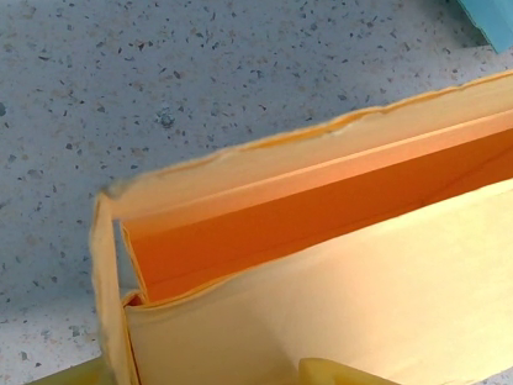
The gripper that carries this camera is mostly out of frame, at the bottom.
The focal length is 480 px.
How far forward is the paper box @ column 370, row 269, measured from the fingertips along where the gripper points? Tell me briefly. 0.015 m more.
Sideways, where's the paper box @ column 370, row 269 compared to the fingertips? Tell me briefly. Around 0.031 m to the right.
up or down in the cam view to aim at the paper box @ column 370, row 269
Tell me briefly. Shift up.
